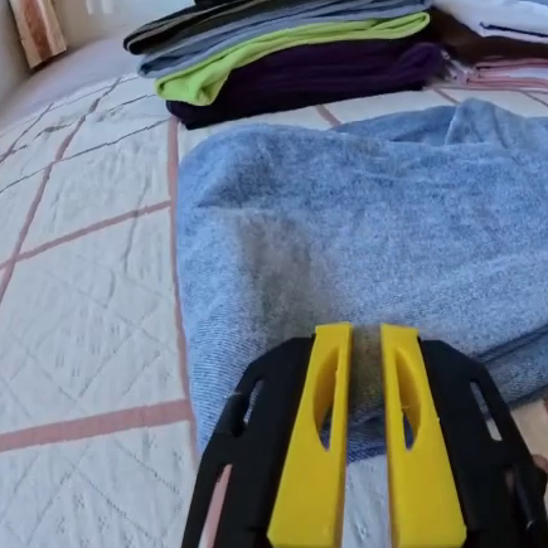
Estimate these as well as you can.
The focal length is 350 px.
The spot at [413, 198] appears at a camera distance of 22.9 cm.
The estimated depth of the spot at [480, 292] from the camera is 16.6 cm.
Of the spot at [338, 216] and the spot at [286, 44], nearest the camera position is the spot at [338, 216].
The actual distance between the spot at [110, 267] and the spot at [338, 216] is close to 17.9 cm.
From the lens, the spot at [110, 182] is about 38.0 cm away.
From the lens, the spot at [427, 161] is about 25.7 cm away.
